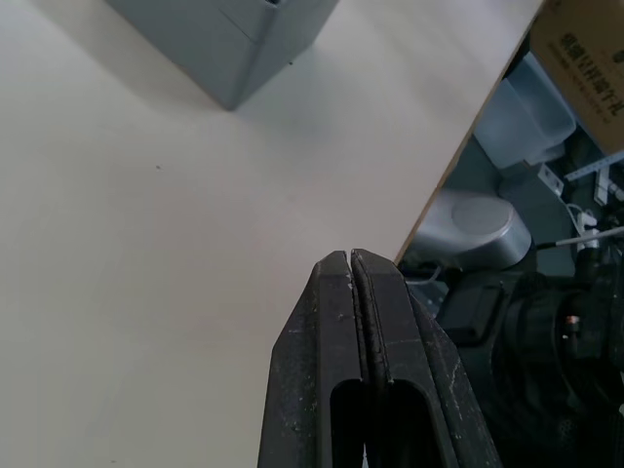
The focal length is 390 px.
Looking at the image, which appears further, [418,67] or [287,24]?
[418,67]

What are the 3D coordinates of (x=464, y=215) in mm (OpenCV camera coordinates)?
(158, -18, 402)

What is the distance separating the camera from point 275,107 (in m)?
0.19

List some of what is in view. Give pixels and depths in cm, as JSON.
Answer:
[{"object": "box", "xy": [235, 39], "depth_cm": 14.6}]

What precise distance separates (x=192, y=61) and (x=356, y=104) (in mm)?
89

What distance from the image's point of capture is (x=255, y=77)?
16.9 cm

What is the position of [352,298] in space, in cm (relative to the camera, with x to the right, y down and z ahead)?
(0.7, 1.3, 7.3)

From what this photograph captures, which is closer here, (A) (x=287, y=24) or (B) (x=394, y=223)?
(A) (x=287, y=24)

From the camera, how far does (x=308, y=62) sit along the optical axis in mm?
205

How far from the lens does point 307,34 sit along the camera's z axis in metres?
0.19

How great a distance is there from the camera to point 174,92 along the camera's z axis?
165 mm

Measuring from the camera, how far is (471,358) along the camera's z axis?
27.3 cm

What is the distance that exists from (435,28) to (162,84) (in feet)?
0.66

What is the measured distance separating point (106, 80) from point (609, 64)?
1494 millimetres

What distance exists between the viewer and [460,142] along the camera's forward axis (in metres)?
0.24

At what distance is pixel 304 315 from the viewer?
0.239 feet

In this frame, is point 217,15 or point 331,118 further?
point 331,118
